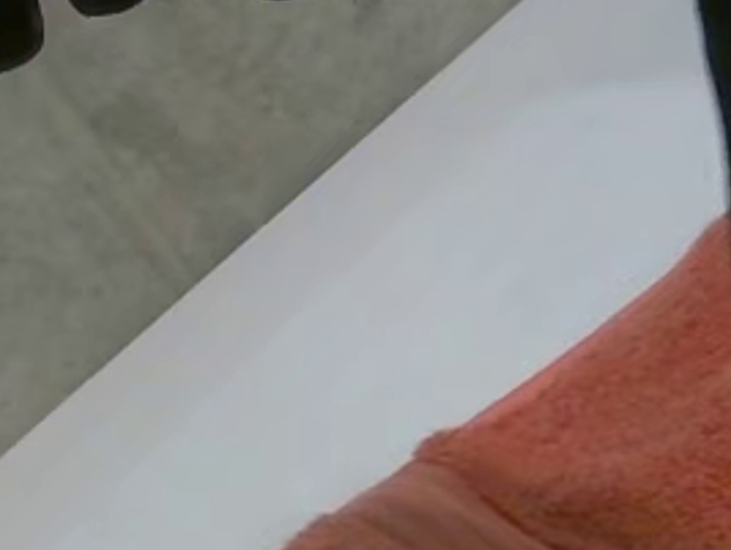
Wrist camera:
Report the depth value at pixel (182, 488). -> Roughly 16.3 inches
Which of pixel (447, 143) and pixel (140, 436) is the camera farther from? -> Pixel (447, 143)
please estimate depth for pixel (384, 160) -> Roughly 25.0 inches
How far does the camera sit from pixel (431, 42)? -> Roughly 29.0 inches
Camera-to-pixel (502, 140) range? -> Roughly 20.7 inches
